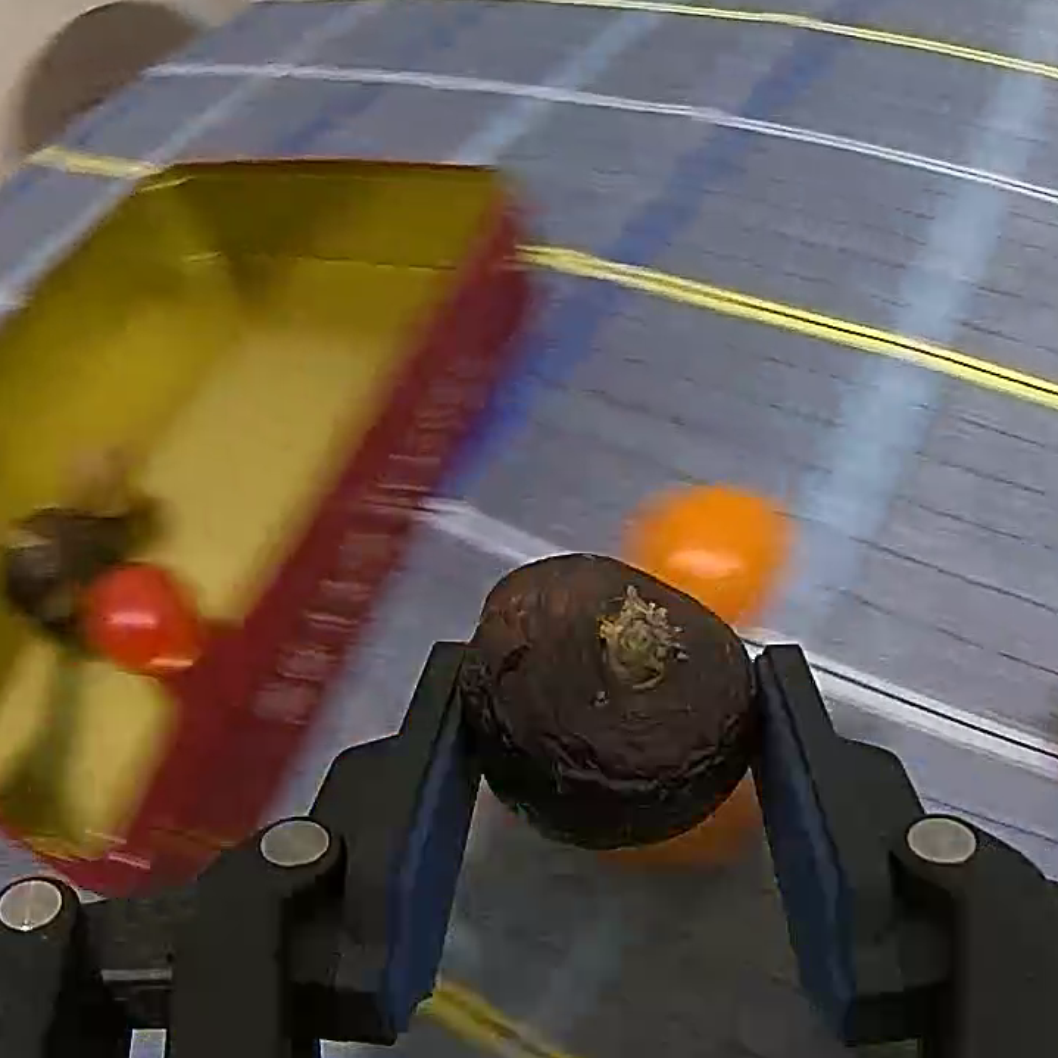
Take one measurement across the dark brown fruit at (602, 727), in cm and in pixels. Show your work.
Actual size ≈ 3.6 cm
Edge pixels: (565, 842), (652, 576)
Apparent size = √((652 - 565)² + (842 - 576)²) = 280 px
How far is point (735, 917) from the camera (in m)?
0.172
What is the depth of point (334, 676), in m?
0.217
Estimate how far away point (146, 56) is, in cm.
145.2
